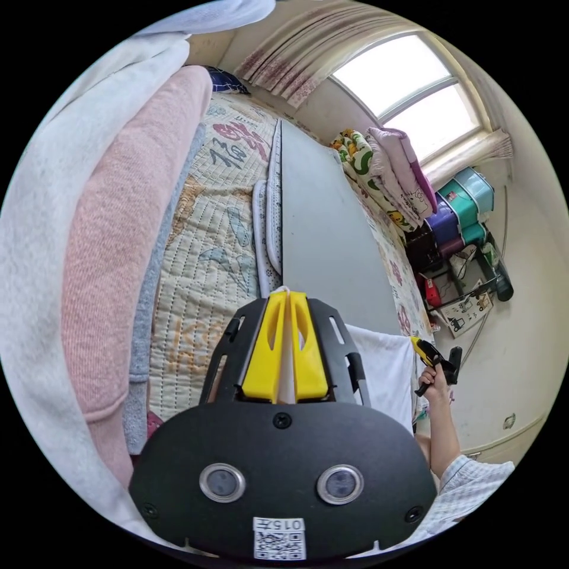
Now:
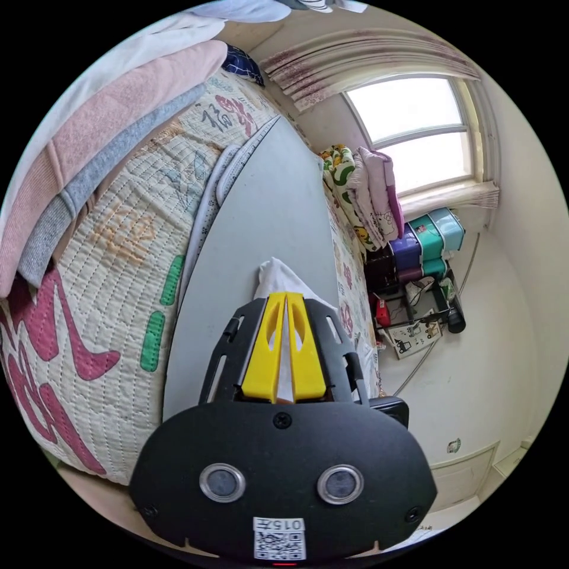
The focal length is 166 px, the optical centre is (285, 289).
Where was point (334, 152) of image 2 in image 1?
[345, 139]
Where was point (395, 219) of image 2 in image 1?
[426, 194]
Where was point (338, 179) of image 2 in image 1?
[359, 168]
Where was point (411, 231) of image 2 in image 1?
[442, 200]
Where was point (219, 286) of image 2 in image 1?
hidden
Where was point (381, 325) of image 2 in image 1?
[433, 306]
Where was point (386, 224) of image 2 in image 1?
[419, 202]
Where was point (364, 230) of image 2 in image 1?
[398, 213]
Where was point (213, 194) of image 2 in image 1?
[266, 260]
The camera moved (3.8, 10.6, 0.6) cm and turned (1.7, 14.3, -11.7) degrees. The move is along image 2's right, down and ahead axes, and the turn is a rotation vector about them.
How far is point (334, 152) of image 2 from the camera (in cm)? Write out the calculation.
In image 1: (345, 139)
Lens distortion: too large to triangulate
Depth ≈ 111.4 cm
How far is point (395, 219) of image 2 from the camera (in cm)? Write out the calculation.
In image 1: (426, 194)
Lens distortion: too large to triangulate
Depth ≈ 117.4 cm
